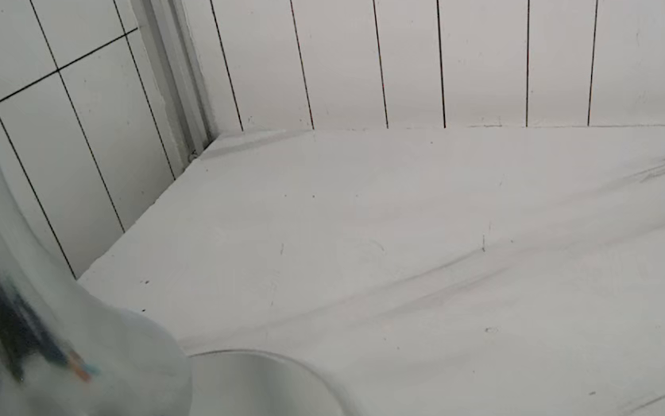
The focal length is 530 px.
Query: Is pixel (264, 226) nearer the camera than pixel (294, 50) is?
1. No
2. Yes
Result: 2
Query: Of pixel (194, 100) and pixel (419, 36), which lies nearer to the camera?
1. pixel (194, 100)
2. pixel (419, 36)
Result: 2
Query: Distance between pixel (164, 98) and pixel (194, 100) please
1. 26 mm
2. 39 mm
3. 59 mm
Result: 1
Query: From the camera's point of view, is pixel (164, 98) more than 400 mm away?
1. Yes
2. No
Result: 1
Query: distance camera pixel (519, 281)
1. 961 mm
2. 533 mm
3. 295 mm
4. 164 mm
Result: 3
Query: Could you estimate how far pixel (304, 42) is from the camera?
1. 483 mm
2. 272 mm
Result: 1
